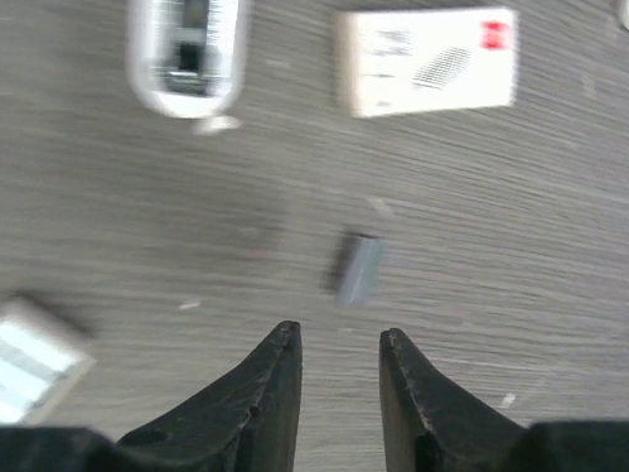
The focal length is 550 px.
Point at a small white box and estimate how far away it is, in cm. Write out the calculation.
Position in the image: (425, 59)
Edges: (426, 11), (429, 110)
Apparent size = sqrt((429 - 426)^2 + (110 - 11)^2) = 99 px
Actual size: about 2.9 cm
Depth = focal length * actual size / apparent size = 550 * 2.9 / 99 = 16.1 cm
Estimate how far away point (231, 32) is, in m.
0.152
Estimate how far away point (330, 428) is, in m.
0.233
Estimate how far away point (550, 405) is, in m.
0.274
